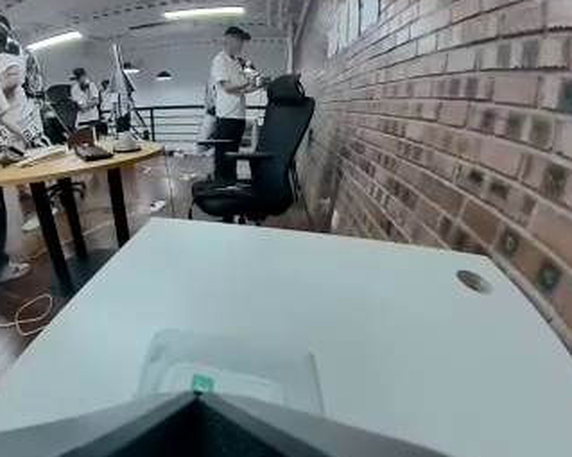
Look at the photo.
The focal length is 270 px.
line length the wooden desk at [63, 165] to the pack at [230, 366] (centimeters) ... 106.3
far object the spot at [115, 88] vs the wooden desk at [63, 165] ... spot at [115, 88]
the pack at [230, 366] depth value (centimeters) ... 15.1
camera-to-spot at [133, 352] distance (centimeters) ... 16.8
3D dist the spot at [339, 293] to the spot at [115, 88] (centimeters) ... 122.6
the spot at [305, 255]-to-spot at [359, 185] depth gap (centimeters) ... 82.9
